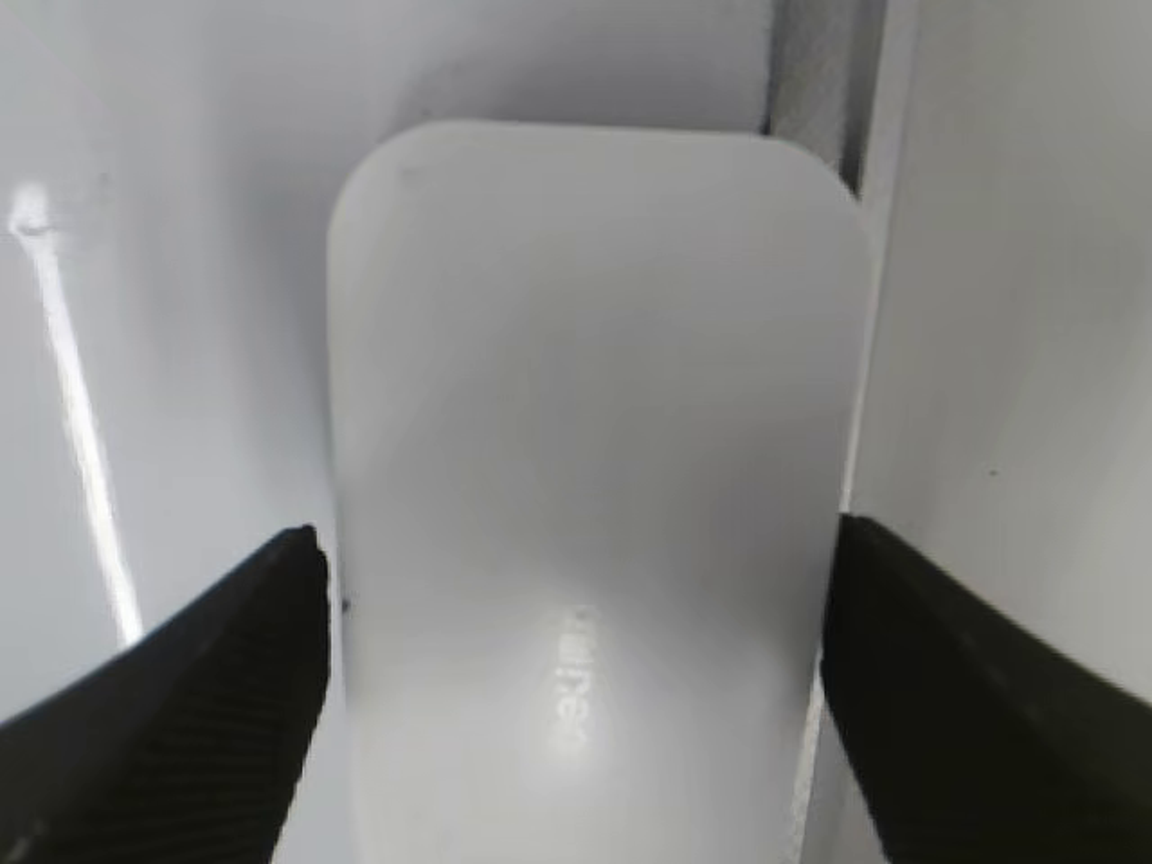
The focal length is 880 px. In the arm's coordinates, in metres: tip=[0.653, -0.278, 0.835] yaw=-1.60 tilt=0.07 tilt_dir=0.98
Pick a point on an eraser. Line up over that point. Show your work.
Eraser: pixel (587, 450)
Going straight down, the gripper lands at: (571, 584)
Error right in the image ≈ 0.002 m
Error up in the image ≈ 0.024 m
Image right, in the arm's axes = (cos(yaw), sin(yaw)) = (cos(-1.60), sin(-1.60)) = (-0.029, -1.000)
Image up, in the arm's axes = (-sin(yaw), cos(yaw)) = (1.000, -0.029)
Move = error right × image right + error up × image up = 0.002 × (-0.029, -1.000) + 0.024 × (1.000, -0.029) = (0.024, -0.003) m
Target = tip + move = (0.653, -0.278) + (0.024, -0.003) = (0.677, -0.281) m
Length of the move = √(0.024² + (-0.003)²) = 0.024 m
Lined up to begin with (within 0.02 m)? 0.024 ≥ 0.02, so no
